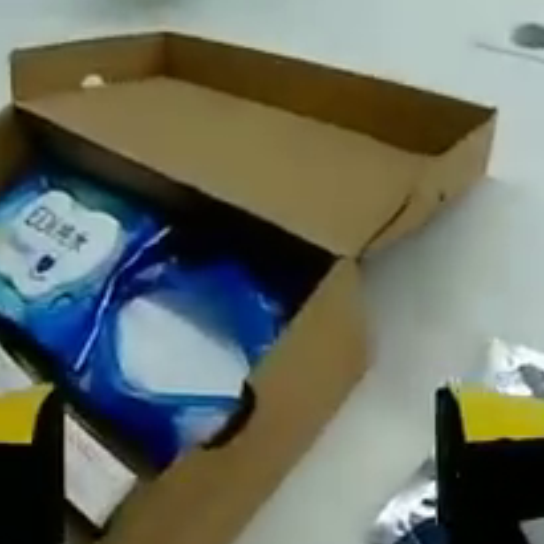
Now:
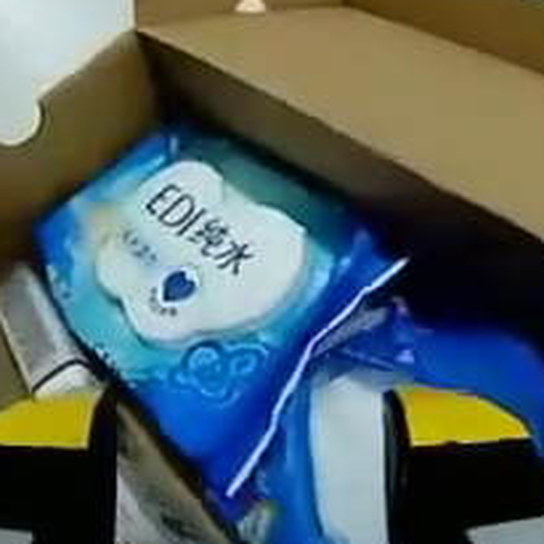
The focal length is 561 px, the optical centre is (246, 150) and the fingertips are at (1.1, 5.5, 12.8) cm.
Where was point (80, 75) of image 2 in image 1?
out of view
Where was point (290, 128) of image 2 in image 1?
[112, 164]
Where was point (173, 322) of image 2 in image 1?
[43, 284]
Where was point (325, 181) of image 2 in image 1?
[129, 191]
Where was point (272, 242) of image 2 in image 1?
[98, 231]
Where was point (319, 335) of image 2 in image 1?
[118, 273]
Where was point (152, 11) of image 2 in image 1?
[24, 90]
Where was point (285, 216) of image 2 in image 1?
[107, 215]
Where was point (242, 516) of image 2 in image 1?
[82, 378]
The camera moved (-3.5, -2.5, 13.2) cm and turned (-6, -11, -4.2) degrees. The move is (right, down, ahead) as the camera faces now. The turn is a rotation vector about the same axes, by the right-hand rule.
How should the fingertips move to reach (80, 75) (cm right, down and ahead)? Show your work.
In image 1: out of view, so can't triangulate
Depth by eye: about 26.4 cm
Right of the camera: about -8.1 cm
Down from the camera: about -3.6 cm
From the fingertips = (right, down, depth) - fingertips = (-8.1, -3.6, 26.4) - (1.1, 5.5, 12.8) = (-9.2, -9.1, 13.6) cm
Between the fingers? no
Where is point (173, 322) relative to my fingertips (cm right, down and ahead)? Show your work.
In image 1: (43, 284)
Lens distortion: noticeable, but triangulation still works here
Without the rotation = (43, 284) rotated by (6, 11, 4.2) degrees = (154, 208)
Shift in y = 208 - 322 = -114 px
Pixels from centre = 208 - 150 = 58 px
Depth = (focal length * move down - pixels from centre * move ahead) / shift = (561 * (-2.5) - 58 * 13.2) / (-114) = (-1402.5 - 765.6) / (-114) = -2168.1 / (-114) = 19.0 cm
Right of the camera: about -2.6 cm
Down from the camera: about 6.1 cm
From the fingertips = (right, down, depth) - fingertips = (-2.6, 6.1, 19.0) - (1.1, 5.5, 12.8) = (-3.7, 0.6, 6.2) cm
Between the fingers? no
